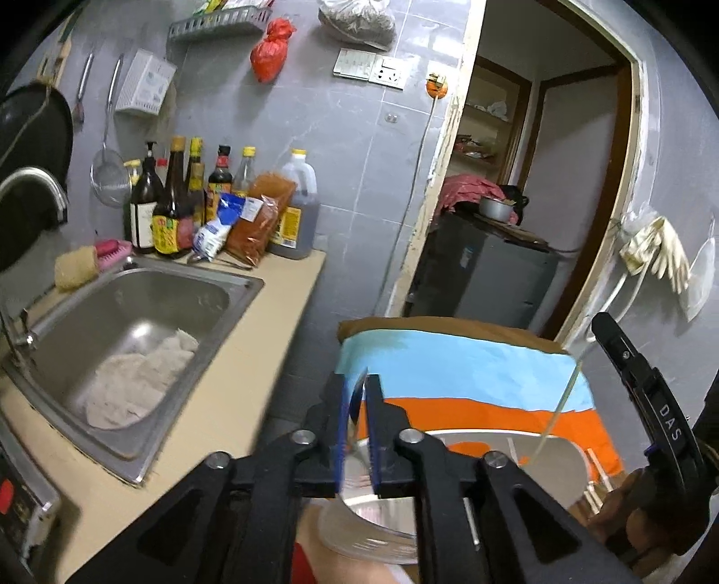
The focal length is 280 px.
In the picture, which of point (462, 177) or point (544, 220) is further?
point (462, 177)

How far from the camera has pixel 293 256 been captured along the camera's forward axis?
62.4 cm

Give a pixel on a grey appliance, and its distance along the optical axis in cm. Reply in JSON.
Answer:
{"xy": [490, 279], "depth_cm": 112.5}

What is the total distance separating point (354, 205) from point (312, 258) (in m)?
0.171

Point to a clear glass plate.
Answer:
(360, 521)

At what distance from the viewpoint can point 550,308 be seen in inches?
45.19

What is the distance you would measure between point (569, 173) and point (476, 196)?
0.630 m

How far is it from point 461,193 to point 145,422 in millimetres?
1799

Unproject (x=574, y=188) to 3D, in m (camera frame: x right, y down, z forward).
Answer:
(1.144, -0.656, 0.998)

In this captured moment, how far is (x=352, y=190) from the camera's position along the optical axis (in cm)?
63.7

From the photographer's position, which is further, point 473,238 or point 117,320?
point 473,238

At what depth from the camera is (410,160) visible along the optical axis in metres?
0.594

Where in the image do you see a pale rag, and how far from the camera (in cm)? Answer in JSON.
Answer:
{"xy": [139, 378], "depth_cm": 36.5}

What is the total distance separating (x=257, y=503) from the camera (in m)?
0.050

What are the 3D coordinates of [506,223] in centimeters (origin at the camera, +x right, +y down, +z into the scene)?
(81.0, -48.1, 127.1)

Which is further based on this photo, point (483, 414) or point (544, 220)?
point (544, 220)

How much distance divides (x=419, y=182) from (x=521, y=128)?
1.637m

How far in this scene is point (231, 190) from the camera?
59.2cm

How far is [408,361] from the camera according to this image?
38.6cm

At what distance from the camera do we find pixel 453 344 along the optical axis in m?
0.447
